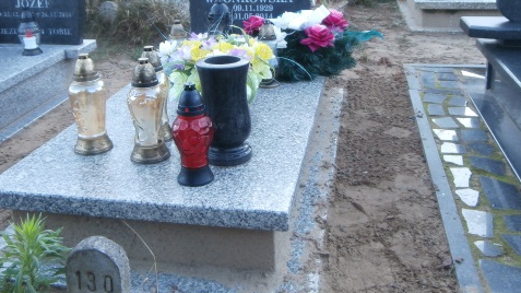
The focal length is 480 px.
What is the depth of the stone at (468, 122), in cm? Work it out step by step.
Endpoints: (456, 120), (477, 120)
Actual span ≈ 11.3 cm
Span in pixels = 477 − 456 = 21 px
Depth = focal length × actual span / span in pixels = 480 × 11.3 / 21 = 258.3 cm
